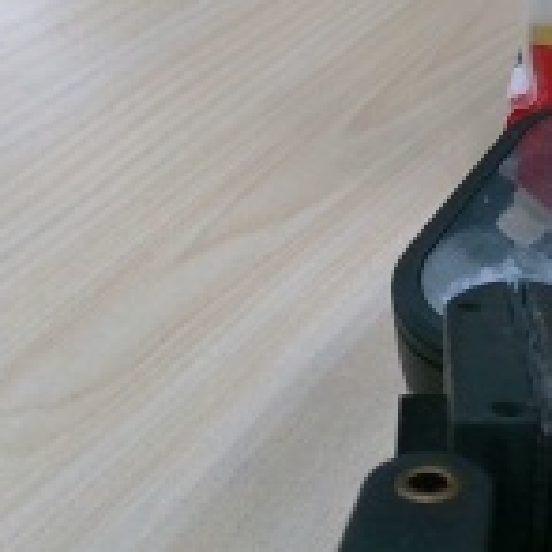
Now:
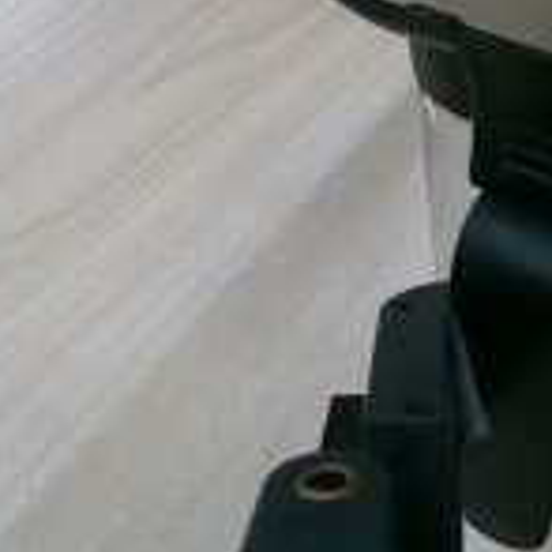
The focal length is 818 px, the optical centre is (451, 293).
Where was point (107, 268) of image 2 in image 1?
[138, 440]
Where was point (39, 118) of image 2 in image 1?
[86, 285]
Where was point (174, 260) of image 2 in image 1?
[197, 437]
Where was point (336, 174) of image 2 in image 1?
[341, 361]
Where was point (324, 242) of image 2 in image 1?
[328, 428]
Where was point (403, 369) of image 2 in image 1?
on the gripper
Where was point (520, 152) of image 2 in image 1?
moved
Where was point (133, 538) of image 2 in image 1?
out of view
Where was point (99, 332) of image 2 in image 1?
[129, 502]
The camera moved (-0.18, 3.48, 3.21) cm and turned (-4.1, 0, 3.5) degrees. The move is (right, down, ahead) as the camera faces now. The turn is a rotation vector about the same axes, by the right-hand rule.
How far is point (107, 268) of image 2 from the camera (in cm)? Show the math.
In image 1: (138, 440)
Lens distortion: small
Corrected for the turn = (138, 440) rotated by (4.1, 0, -3.5) degrees = (149, 399)
Disparity in y = 399 - 268 = 131 px
Pixels from centre = 399 - 293 = 106 px
Depth = (focal length * move down - pixels from centre * move ahead) / disparity = (818 * 3.48 - 106 * 3.21) / 131 = (2846.64 - 340.26) / 131 = 2506.38 / 131 = 19.1 cm
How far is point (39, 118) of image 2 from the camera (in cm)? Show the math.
In image 1: (86, 285)
Lens distortion: small
Corrected for the turn = (86, 285) rotated by (4.1, 0, -3.5) degrees = (84, 249)
Disparity in y = 249 - 118 = 131 px
Pixels from centre = 249 - 293 = -44 px
Depth = (focal length * move down - pixels from centre * move ahead) / disparity = (818 * 3.48 - (-44) * 3.21) / 131 = (2846.64 - (-141.24)) / 131 = 2987.88 / 131 = 22.8 cm
